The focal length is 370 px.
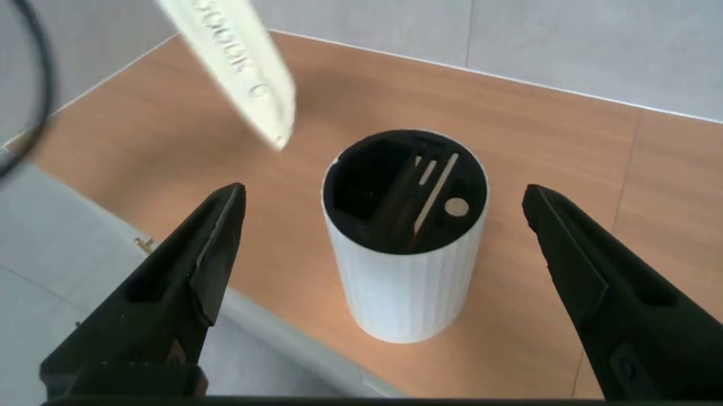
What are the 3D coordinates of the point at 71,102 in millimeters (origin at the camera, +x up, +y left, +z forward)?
(232, 661, 833)

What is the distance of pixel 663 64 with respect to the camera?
53.4 cm

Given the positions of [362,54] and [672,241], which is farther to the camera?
[362,54]

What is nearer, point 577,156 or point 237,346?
point 577,156

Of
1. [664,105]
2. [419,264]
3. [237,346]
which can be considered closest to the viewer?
[419,264]

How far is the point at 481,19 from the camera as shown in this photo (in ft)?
2.073

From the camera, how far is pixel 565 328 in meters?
0.411

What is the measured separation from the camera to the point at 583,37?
1.858ft

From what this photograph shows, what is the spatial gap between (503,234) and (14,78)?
3.205 feet

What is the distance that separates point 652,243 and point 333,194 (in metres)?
0.420

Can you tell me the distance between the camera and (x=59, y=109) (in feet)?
2.650

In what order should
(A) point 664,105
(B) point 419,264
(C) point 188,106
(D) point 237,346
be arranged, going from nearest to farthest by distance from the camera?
(B) point 419,264
(A) point 664,105
(C) point 188,106
(D) point 237,346

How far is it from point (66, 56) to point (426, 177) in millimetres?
893

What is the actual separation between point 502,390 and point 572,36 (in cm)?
53.2

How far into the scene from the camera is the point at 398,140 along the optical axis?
1.153 feet

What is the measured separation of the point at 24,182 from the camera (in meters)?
0.801

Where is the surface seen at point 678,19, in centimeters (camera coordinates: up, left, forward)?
(24.8, -43.1, 49.0)

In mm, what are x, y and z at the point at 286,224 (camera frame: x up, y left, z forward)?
(-34, 112, 561)

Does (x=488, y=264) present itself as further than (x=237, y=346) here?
No

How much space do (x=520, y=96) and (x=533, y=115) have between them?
0.189 ft

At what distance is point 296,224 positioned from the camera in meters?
0.558

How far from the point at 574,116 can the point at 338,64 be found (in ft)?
1.590

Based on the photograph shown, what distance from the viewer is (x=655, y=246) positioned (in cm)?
45.9
